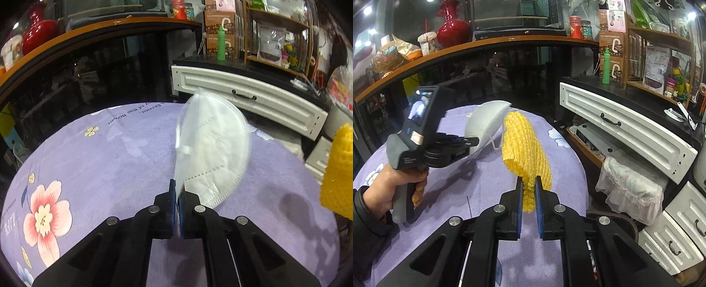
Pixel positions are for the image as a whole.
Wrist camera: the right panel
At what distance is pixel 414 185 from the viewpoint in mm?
156

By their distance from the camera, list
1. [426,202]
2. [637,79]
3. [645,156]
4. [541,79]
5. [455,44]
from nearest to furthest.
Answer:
[426,202] < [645,156] < [637,79] < [455,44] < [541,79]

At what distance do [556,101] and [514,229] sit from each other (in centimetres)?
147.5

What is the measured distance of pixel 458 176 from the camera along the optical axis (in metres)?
0.250

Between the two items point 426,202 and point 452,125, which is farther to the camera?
point 452,125

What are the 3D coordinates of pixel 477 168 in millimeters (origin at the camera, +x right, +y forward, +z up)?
(-99, 266, -47)

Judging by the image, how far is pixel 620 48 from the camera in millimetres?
548

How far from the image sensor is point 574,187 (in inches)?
8.43

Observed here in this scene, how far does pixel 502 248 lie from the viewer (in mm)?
144

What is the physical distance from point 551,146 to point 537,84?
1377mm

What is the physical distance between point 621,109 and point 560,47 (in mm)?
946

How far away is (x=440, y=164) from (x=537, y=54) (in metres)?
1.998

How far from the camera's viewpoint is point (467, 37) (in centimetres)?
66.0

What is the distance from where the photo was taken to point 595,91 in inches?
23.19

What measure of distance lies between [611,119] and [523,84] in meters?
1.213

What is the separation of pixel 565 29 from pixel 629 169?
906 mm

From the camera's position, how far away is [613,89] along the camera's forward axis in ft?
1.822

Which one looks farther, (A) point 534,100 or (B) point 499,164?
(A) point 534,100

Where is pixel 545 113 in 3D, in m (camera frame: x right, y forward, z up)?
(0.184, 1.588, 0.331)

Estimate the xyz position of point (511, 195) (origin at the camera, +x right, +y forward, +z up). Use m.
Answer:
(-0.012, 0.093, -0.035)

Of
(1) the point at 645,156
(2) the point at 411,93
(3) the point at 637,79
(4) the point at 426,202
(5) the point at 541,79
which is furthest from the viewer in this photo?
(5) the point at 541,79

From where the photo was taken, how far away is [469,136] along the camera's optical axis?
0.240 metres
